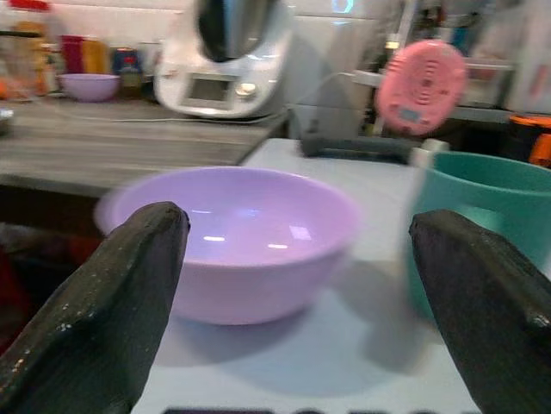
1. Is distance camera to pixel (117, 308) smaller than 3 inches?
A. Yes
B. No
A.
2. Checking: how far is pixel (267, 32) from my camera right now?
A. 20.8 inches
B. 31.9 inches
B.
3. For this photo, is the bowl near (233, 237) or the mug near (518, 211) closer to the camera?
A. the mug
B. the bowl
A.
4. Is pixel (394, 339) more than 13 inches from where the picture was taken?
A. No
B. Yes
A.
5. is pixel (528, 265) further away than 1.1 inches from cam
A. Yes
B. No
A.
